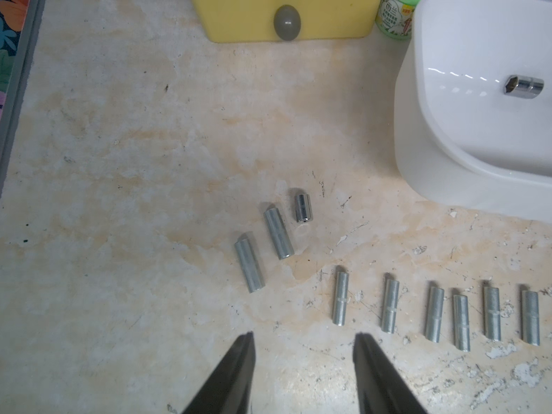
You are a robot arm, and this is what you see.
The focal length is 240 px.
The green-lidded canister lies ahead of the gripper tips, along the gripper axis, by 0.271 metres.
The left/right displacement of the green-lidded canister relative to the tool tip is 0.104 metres right.
